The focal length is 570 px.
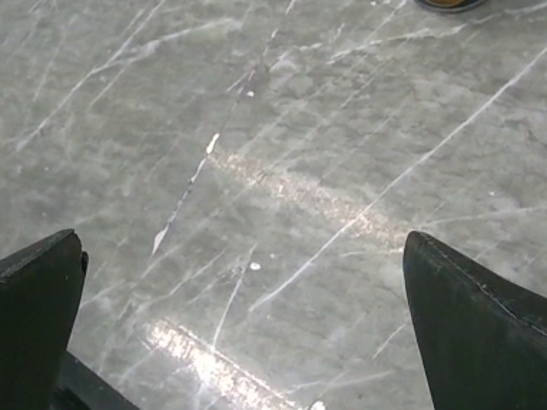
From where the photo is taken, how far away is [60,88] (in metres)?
0.539

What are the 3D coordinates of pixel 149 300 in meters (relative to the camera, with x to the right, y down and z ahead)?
(-0.097, 0.074, 0.442)

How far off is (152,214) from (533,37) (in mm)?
316

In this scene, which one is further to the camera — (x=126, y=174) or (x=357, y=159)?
(x=126, y=174)

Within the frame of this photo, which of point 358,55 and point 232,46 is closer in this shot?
point 358,55

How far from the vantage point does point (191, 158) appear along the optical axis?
46.4 cm

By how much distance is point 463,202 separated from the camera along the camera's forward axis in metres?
0.379

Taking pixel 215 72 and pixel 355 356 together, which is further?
pixel 215 72

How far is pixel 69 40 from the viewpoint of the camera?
1.813ft

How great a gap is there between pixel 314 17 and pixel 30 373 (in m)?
0.398

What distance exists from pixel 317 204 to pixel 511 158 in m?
0.136

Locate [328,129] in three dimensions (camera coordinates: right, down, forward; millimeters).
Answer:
(42, -57, 428)

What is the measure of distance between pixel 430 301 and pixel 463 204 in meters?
0.267

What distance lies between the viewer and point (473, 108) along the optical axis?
393mm

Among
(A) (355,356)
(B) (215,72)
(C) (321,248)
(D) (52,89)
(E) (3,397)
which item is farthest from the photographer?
(D) (52,89)

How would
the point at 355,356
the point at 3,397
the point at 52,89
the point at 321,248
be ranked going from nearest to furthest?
the point at 3,397
the point at 355,356
the point at 321,248
the point at 52,89

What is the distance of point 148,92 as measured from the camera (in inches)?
19.65

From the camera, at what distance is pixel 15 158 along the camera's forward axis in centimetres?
53.6

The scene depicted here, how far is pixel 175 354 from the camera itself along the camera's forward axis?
0.423 m

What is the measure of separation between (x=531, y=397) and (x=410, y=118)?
1.126 feet

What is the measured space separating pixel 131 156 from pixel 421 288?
1.280 ft

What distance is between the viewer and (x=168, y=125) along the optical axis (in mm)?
481

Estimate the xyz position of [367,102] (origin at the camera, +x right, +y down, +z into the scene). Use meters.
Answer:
(0.070, -0.077, 0.422)
